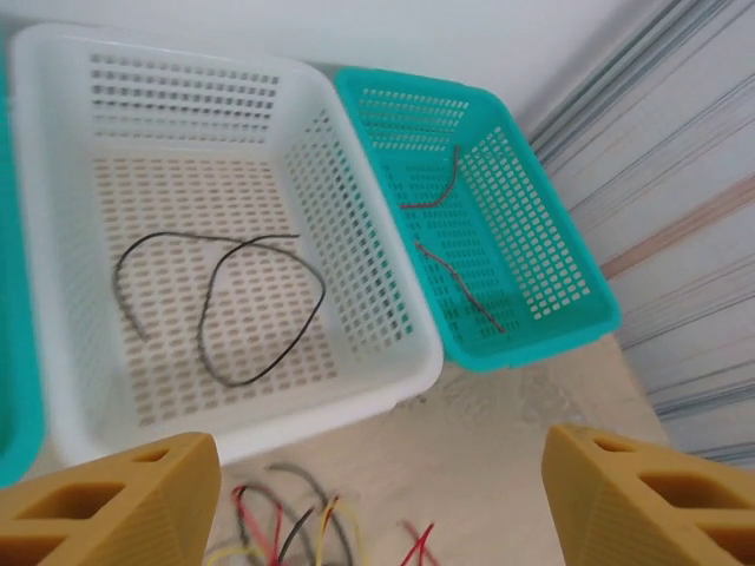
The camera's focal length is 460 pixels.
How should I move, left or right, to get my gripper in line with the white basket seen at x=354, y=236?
left
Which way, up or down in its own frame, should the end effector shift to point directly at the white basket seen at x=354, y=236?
down
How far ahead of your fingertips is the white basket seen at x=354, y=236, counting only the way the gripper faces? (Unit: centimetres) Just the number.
33.9
